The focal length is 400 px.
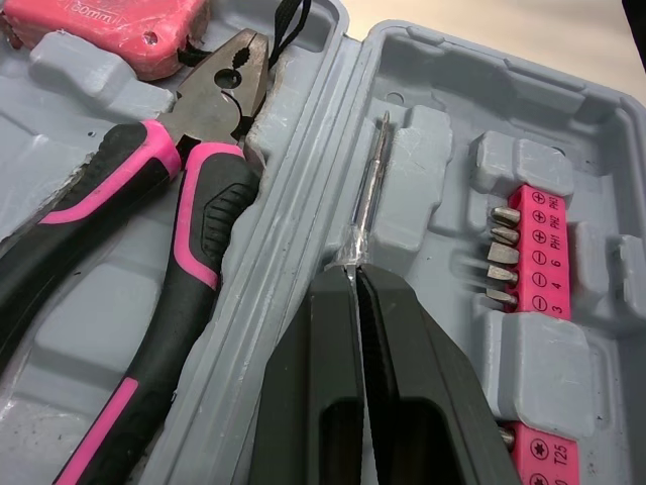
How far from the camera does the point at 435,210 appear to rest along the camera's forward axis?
0.432ft

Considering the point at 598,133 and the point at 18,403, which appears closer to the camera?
the point at 18,403

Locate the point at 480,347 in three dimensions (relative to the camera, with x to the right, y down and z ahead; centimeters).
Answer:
(4.6, 3.0, 11.3)

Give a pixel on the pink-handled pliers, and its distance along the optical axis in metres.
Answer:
(192, 217), 0.108 metres

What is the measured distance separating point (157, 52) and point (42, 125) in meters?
0.044

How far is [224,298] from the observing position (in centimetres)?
10.3

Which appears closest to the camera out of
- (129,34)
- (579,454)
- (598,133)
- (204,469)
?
(204,469)

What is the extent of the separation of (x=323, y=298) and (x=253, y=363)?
0.092ft

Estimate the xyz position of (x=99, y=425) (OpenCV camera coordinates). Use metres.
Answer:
(-0.048, 0.039, 0.083)

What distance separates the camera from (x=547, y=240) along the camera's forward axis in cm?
12.7

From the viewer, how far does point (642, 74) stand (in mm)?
201

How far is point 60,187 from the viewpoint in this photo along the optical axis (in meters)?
0.110

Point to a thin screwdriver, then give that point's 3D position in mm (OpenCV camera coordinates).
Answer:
[369,183], at (15, -19, 130)

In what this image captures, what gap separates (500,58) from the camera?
0.157 meters

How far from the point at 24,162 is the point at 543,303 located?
0.525 ft

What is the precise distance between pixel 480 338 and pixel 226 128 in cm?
10.1

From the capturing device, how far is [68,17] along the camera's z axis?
0.133 m

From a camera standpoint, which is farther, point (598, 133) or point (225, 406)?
point (598, 133)

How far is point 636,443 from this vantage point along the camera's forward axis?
11.0cm
